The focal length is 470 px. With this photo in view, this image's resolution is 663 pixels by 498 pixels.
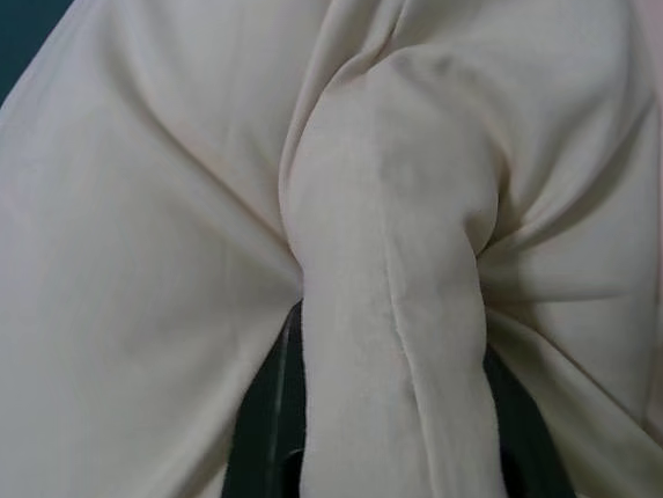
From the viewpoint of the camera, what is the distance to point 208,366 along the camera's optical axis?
9.6 cm

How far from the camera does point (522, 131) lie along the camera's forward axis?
0.099 metres

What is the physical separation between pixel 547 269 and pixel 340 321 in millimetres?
47

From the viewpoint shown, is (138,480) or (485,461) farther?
(138,480)

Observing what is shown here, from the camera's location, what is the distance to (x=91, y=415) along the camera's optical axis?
0.092 metres

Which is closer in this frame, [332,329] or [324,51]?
[332,329]

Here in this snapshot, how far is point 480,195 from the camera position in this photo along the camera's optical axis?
82 mm

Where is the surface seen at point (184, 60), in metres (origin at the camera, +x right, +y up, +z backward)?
(-0.036, 0.046, -0.114)

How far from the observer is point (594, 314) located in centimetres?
10.0

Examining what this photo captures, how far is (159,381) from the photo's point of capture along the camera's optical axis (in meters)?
0.095

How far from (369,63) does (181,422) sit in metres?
0.082

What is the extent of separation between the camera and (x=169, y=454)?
0.087m

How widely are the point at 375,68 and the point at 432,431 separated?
6.9cm

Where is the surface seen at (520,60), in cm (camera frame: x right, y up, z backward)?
(4.5, 4.5, -11.0)

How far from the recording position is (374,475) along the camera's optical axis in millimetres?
67

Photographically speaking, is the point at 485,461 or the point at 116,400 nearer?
the point at 485,461

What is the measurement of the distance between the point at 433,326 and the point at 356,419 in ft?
0.061

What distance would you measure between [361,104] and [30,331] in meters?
0.082

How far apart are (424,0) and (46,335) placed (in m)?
0.106

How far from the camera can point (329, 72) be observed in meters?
0.099

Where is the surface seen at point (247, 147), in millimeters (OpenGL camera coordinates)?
(-18, 22, -102)
